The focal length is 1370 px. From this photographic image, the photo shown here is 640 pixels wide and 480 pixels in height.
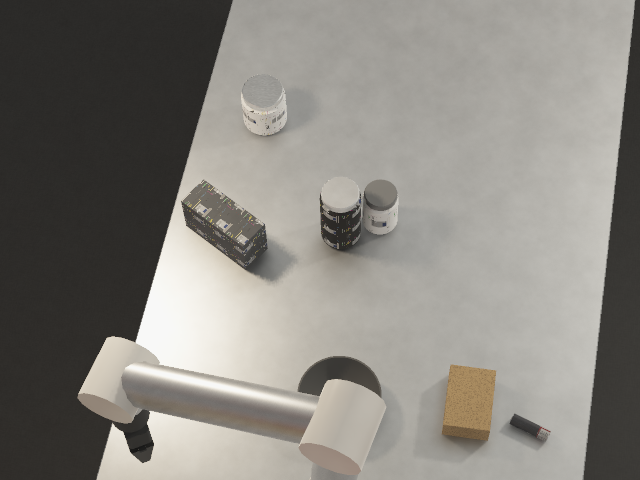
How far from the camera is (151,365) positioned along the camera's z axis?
198.5cm

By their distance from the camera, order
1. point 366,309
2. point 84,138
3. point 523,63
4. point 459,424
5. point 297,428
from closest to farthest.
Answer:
1. point 297,428
2. point 459,424
3. point 366,309
4. point 523,63
5. point 84,138

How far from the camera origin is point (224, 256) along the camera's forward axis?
2578mm

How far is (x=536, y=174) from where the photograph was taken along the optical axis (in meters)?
2.65

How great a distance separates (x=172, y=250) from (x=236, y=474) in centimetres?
46.3

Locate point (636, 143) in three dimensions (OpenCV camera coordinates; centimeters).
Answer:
(87.7, -26.8, 378.6)

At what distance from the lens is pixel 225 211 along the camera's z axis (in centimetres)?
251.7

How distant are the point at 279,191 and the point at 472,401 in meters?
0.57

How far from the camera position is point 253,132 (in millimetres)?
2703

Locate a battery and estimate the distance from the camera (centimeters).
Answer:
(530, 427), 238.0 centimeters

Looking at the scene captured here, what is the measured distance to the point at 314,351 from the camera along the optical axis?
248.0 cm

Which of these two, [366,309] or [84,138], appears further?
[84,138]

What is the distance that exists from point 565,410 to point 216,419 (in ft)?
2.54

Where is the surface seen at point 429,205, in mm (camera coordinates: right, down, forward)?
(210, -66, 2623)

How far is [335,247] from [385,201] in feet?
0.46

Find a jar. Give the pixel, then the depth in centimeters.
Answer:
(380, 207), 250.5 centimeters

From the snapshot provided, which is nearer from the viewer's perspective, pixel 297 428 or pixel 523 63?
pixel 297 428

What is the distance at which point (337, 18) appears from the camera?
2843 mm

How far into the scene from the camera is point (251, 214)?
8.244ft
